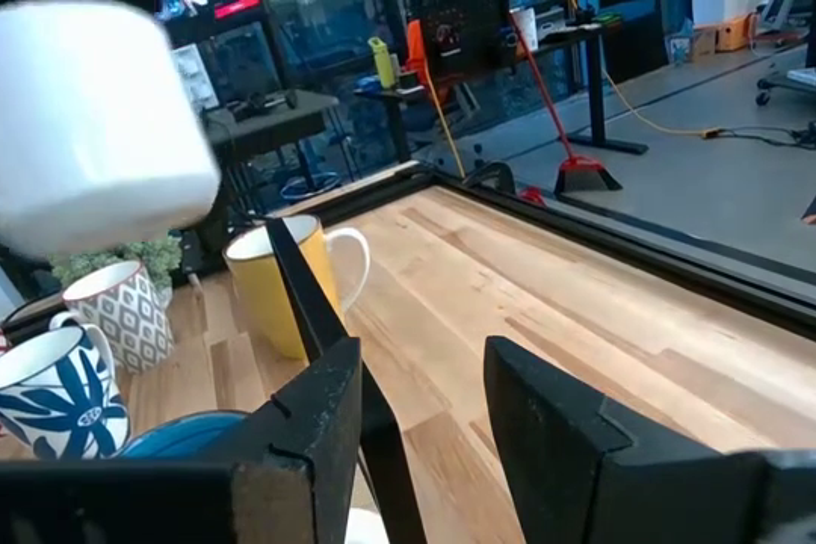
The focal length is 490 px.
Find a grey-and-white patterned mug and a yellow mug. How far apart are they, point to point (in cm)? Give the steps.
Grey-and-white patterned mug: pixel (111, 296), depth ~ 49.6 cm
Yellow mug: pixel (248, 254), depth ~ 46.1 cm
Offset across the image ~ 15.6 cm
Depth offset = 49.6 - 46.1 = 3.5 cm
Total distance = sqrt(offset across the image**2 + depth offset**2) = sqrt(15.6**2 + 3.5**2) = 16.0 cm
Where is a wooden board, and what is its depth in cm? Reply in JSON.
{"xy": [478, 277], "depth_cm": 53.1}
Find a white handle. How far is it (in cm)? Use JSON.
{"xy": [349, 299], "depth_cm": 50.0}
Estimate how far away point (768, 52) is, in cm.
394.5
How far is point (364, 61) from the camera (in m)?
3.465
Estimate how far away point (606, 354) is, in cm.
37.7
